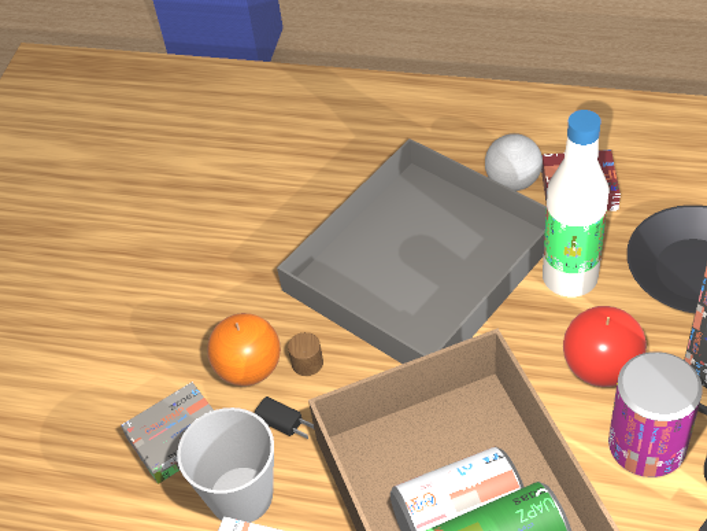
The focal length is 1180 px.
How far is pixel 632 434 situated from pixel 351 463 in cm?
27.2

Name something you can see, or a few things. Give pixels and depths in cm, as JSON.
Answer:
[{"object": "cup", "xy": [229, 463], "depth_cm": 115.5}, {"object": "tray", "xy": [418, 254], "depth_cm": 131.8}, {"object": "ball", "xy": [514, 161], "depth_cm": 132.0}]

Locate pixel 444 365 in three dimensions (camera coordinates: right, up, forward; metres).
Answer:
(0.090, -0.099, 1.162)

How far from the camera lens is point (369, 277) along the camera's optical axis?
130.3 cm

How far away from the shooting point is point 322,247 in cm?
132.9

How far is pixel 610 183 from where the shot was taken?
4.354 ft

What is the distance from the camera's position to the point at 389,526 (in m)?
1.11

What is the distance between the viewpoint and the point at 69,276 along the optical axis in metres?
1.35

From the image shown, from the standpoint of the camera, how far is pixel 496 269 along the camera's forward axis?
50.97 inches

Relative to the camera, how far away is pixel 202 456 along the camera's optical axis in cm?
112.4

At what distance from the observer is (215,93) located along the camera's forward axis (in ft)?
4.99

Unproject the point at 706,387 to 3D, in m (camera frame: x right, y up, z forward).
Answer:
(0.352, -0.122, 1.179)

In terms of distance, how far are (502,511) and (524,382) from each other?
0.522ft

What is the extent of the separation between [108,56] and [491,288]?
0.65 m
